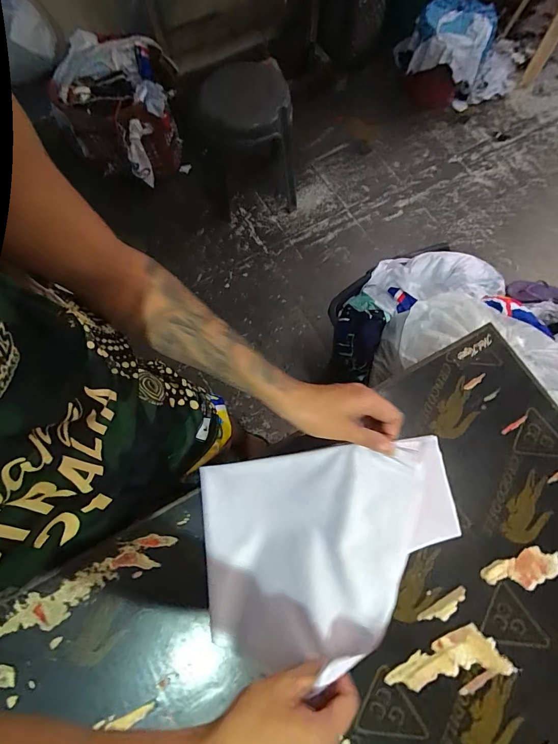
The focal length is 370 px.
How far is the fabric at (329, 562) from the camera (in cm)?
43.1
